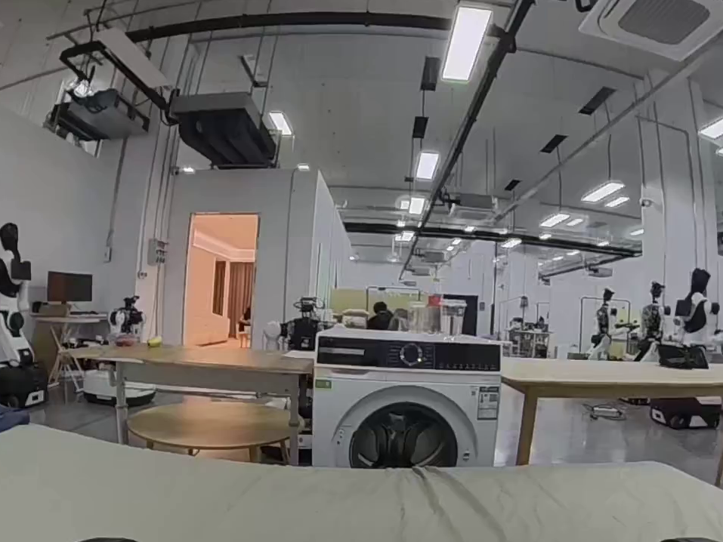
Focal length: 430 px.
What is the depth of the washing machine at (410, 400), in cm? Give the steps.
Real span ~ 57.4 cm
Endpoints: (313, 395), (498, 406)
Span in the image = sqrt((498 - 313)**2 + (406 - 395)**2) = 185 px
Depth = focal length * real span / span in the image = 430 * 57.4 / 185 = 133.4 cm
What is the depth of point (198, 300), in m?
6.78
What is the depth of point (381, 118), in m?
8.26
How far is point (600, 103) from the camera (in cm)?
670.2
